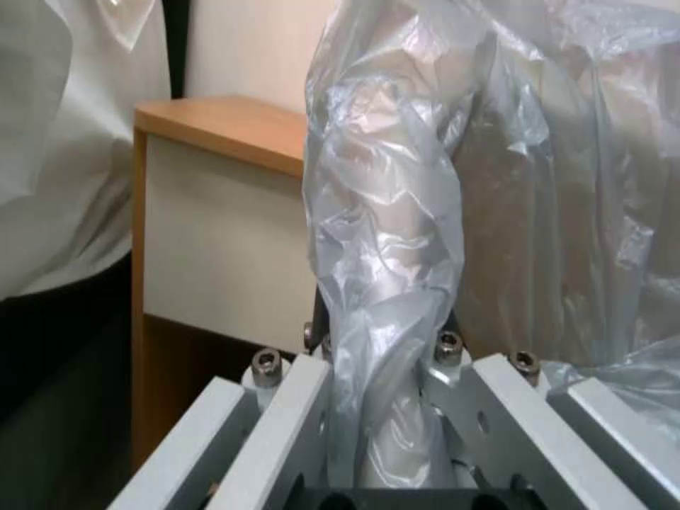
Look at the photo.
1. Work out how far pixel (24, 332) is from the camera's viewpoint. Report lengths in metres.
about 0.325 m
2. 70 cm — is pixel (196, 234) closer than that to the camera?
yes
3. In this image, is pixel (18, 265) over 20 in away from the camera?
no
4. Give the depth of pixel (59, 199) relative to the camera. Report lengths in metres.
about 0.318 m
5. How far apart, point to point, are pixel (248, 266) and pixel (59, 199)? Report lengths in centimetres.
about 17.8 cm
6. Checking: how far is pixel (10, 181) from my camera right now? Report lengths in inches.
about 7.8 in
